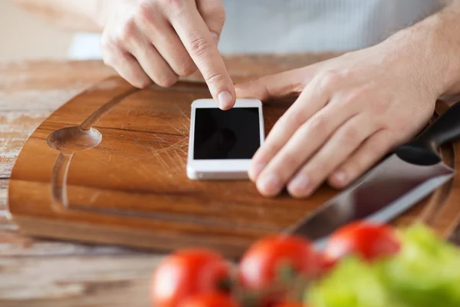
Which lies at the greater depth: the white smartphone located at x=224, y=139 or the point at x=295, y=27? the point at x=295, y=27
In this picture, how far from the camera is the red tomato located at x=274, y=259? about 50.8 cm
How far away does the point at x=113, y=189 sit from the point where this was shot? about 64.9 cm
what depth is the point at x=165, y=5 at about 73.0 cm
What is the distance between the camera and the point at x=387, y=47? about 75.6 cm
